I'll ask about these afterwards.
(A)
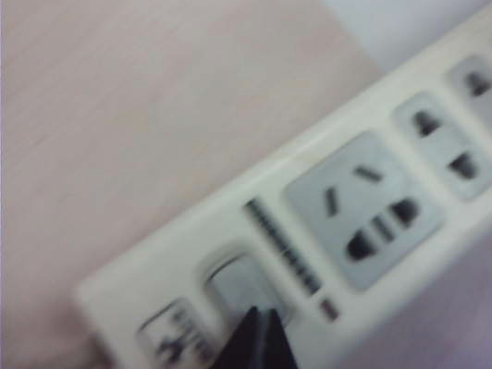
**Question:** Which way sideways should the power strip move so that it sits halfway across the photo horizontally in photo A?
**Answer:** Left

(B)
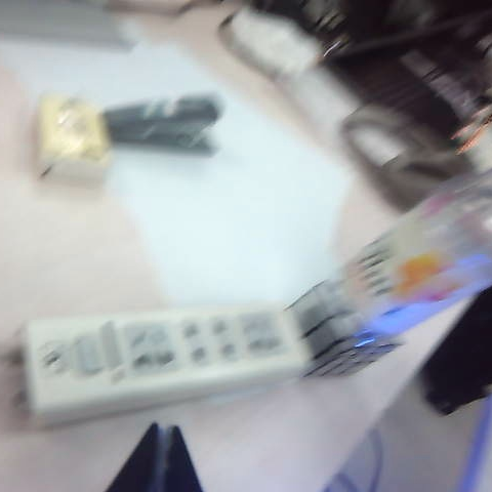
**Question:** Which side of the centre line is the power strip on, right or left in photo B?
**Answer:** Left

